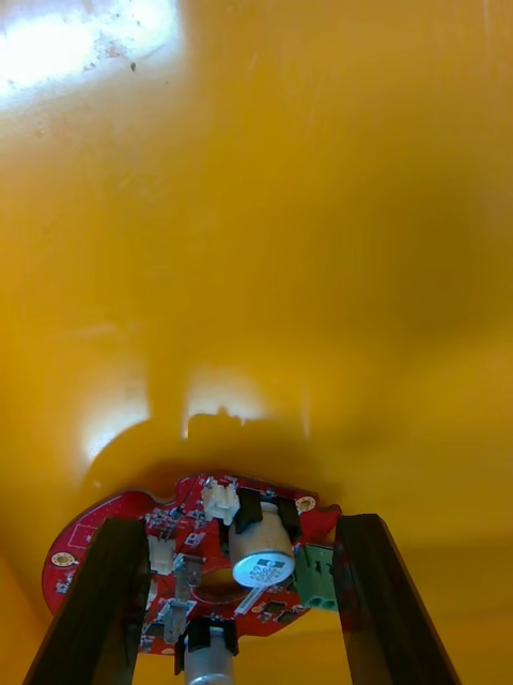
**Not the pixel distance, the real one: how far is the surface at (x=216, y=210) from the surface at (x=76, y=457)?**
81 mm

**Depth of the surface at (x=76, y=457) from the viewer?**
121 mm

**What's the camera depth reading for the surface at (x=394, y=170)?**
88 mm

